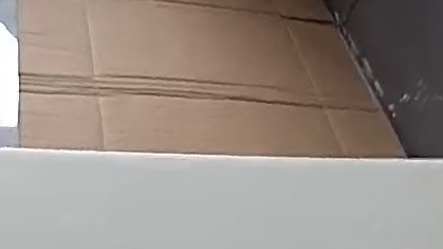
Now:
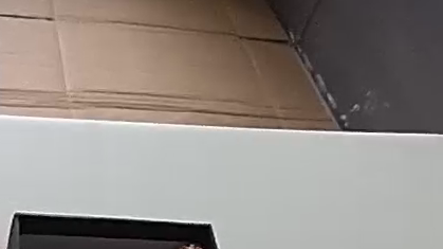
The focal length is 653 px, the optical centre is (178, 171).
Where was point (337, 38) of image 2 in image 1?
[386, 22]
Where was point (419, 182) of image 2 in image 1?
out of view
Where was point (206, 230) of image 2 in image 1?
out of view
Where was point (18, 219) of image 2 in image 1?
out of view
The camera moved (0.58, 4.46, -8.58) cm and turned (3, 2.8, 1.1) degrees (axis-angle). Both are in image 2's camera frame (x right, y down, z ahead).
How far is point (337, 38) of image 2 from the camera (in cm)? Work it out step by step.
Same point in image 1: (386, 22)
Lens distortion: too large to triangulate
Estimated depth ≈ 131.9 cm
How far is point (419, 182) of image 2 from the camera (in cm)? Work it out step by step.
Same point in image 1: out of view, so can't triangulate
Estimated depth ≈ 51.4 cm
